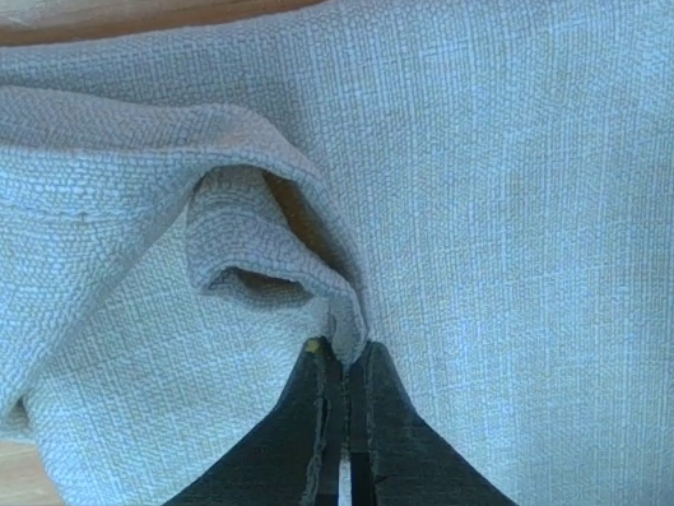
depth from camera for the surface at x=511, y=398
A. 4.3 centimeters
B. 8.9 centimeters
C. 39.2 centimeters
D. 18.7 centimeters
D.

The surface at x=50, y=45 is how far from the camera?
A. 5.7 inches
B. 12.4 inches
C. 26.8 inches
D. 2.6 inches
A.

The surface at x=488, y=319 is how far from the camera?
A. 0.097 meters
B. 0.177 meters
B.

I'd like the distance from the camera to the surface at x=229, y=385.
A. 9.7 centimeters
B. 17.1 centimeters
B.

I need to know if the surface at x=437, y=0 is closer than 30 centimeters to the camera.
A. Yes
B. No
A.

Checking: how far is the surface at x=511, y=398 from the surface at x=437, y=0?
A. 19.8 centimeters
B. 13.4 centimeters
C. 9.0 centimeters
C.

